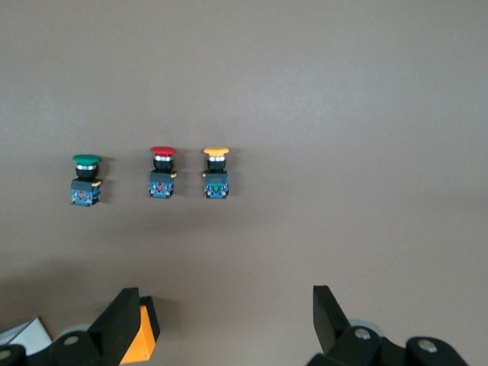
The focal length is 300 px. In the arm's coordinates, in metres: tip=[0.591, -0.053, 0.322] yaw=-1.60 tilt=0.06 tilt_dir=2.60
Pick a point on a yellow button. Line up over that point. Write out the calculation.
Yellow button: pixel (216, 171)
Going straight down, the gripper lands at: (242, 187)
Gap right in the image ~ -0.041 m
Gap up in the image ~ 0.029 m
Image right, in the arm's axes = (cos(yaw), sin(yaw)) = (cos(-1.60), sin(-1.60)) = (-0.029, -1.000)
Image up, in the arm's axes = (-sin(yaw), cos(yaw)) = (1.000, -0.029)
Move = gap right * image right + gap up * image up = -0.041 * (-0.029, -1.000) + 0.029 * (1.000, -0.029) = (0.030, 0.040) m
Target = tip + move = (0.591, -0.053) + (0.030, 0.040) = (0.621, -0.013) m
Length of the move = sqrt(0.030**2 + 0.040**2) = 0.050 m
Lined up before the move (within 0.02 m)? 0.050 >= 0.02, so no
